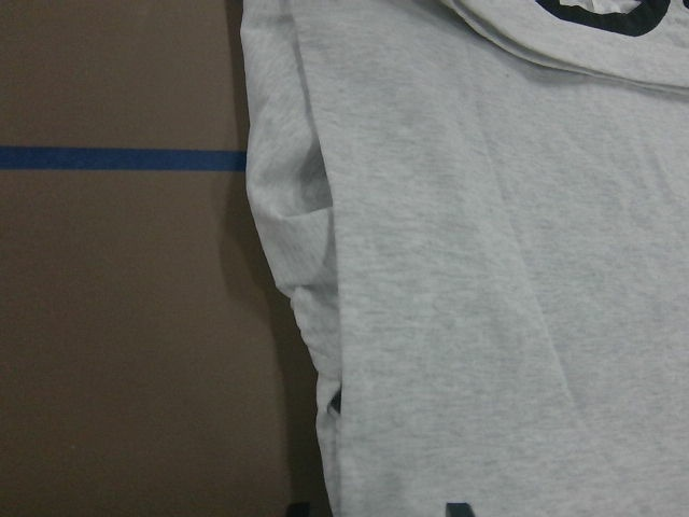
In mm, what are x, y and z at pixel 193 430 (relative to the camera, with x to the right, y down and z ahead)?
(-50, 56, 165)

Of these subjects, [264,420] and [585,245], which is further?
[585,245]

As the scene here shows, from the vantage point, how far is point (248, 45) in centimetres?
23.0

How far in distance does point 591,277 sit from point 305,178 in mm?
149

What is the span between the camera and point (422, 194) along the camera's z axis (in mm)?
209

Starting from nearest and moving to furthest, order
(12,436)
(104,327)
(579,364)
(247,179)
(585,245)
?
(12,436), (104,327), (247,179), (579,364), (585,245)

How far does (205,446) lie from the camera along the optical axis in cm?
16.4

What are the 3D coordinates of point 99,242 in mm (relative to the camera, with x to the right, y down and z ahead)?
(-88, -7, 180)

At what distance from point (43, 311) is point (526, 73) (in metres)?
0.27

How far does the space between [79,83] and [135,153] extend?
0.128 feet

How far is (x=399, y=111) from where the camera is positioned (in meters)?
0.23

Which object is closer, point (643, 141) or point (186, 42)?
point (186, 42)

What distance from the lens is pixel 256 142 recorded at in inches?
8.01

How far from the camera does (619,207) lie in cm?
27.2

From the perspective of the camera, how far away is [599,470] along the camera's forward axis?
203 millimetres

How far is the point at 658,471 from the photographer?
0.21 m

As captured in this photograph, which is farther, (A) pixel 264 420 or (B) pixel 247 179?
(B) pixel 247 179

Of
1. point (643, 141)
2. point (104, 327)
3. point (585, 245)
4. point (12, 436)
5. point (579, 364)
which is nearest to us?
point (12, 436)

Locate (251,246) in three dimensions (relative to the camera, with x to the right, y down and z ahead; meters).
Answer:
(-0.037, -0.006, 0.198)

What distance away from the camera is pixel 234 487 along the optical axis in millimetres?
161

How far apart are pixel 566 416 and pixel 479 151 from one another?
0.13 metres

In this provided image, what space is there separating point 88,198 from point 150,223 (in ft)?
0.08

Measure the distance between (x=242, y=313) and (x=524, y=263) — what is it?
0.13m
